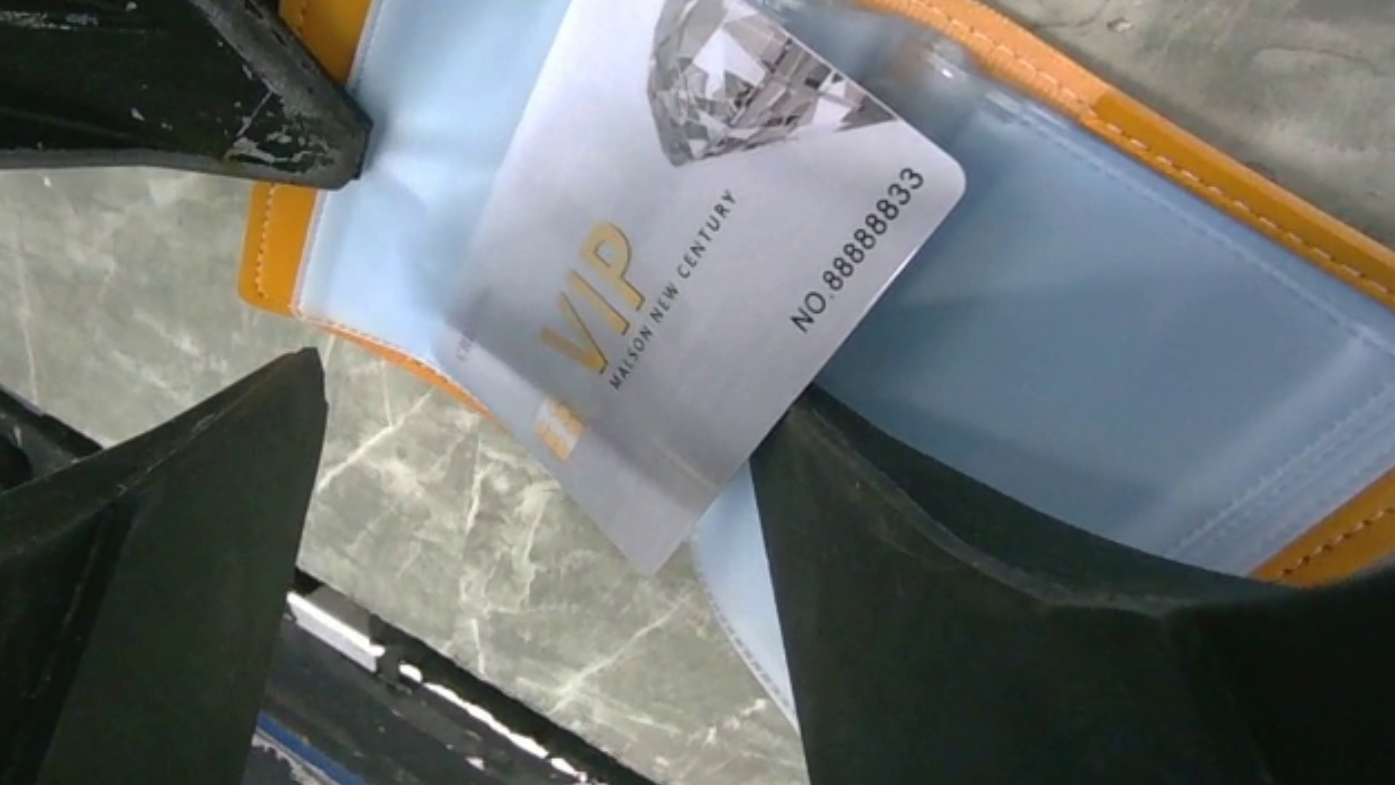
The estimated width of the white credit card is 0.053 m.
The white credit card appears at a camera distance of 0.124 m.
